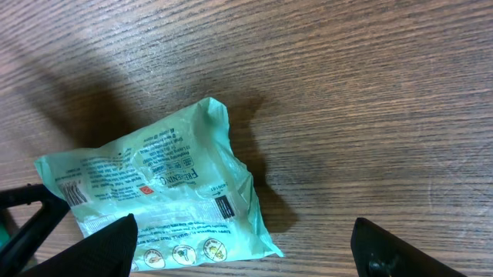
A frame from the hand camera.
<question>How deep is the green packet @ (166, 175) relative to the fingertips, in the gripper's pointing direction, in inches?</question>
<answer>About 0.8 in</answer>
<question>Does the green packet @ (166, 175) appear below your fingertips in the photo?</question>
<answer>No</answer>
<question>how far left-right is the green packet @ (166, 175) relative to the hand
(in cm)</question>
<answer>Left: 3.4 cm</answer>
